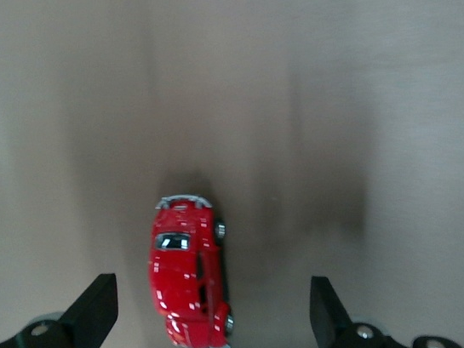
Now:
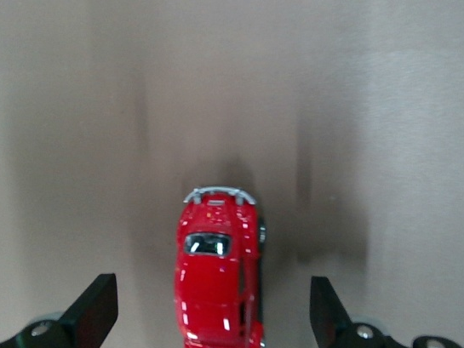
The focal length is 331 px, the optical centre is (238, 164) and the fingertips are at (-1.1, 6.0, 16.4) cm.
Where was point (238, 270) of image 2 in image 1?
[196, 261]
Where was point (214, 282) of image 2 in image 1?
[180, 271]
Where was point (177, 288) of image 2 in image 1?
[152, 278]
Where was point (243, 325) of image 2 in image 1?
[204, 304]
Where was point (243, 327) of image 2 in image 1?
[205, 306]
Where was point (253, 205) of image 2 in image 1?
[210, 208]
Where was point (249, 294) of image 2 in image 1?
[208, 280]
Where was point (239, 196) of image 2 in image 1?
[198, 201]
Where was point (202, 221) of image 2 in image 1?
[169, 223]
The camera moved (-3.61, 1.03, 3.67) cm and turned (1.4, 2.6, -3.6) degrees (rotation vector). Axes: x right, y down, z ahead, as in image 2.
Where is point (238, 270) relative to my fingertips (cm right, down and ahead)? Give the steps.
Same point in image 1: (196, 261)
Lens distortion: small
Corrected for the turn = (196, 261) rotated by (-1.4, -2.6, 3.6) degrees = (174, 267)
Shift in x = 174 - 238 = -64 px
Pixels from centre = 174 - 238 = -64 px
Depth = (focal length · move right - pixels from centre · move ahead) / shift = (331 · (-3.61) - (-64) · 3.67) / (-64) = (-1194.91 - (-234.88)) / (-64) = -960.03 / (-64) = 15.0 cm
Right of the camera = (x - centre x) · depth / focal length = (238 - 238) · 15.0 / 331 = 0.0 cm
Down from the camera = (y - centre y) · depth / focal length = (270 - 164) · 15.0 / 331 = 4.8 cm
Offset = (right, down, depth) - fingertips = (0.0, 4.8, 15.0) - (-1.1, 6.0, 16.4) = (1.1, -1.2, -1.4) cm
Would closing now pinch that exact spot? maybe
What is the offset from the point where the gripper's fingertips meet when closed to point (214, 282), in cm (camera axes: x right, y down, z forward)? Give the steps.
Same point in image 1: (180, 271)
Lens distortion: small
Corrected for the turn = (180, 271) rotated by (-1.4, -2.6, 3.6) degrees = (157, 277)
Shift in x = 157 - 214 = -57 px
Pixels from centre = 157 - 238 = -81 px
Depth = (focal length · move right - pixels from centre · move ahead) / shift = (331 · (-3.61) - (-81) · 3.67) / (-57) = (-1194.91 - (-297.27)) / (-57) = -897.64 / (-57) = 15.7 cm
Right of the camera = (x - centre x) · depth / focal length = (214 - 238) · 15.7 / 331 = -1.1 cm
Down from the camera = (y - centre y) · depth / focal length = (282 - 164) · 15.7 / 331 = 5.6 cm
Offset = (right, down, depth) - fingertips = (-1.1, 5.6, 15.7) - (-1.1, 6.0, 16.4) = (0.0, -0.4, -0.7) cm
Would closing now pinch that exact spot? yes
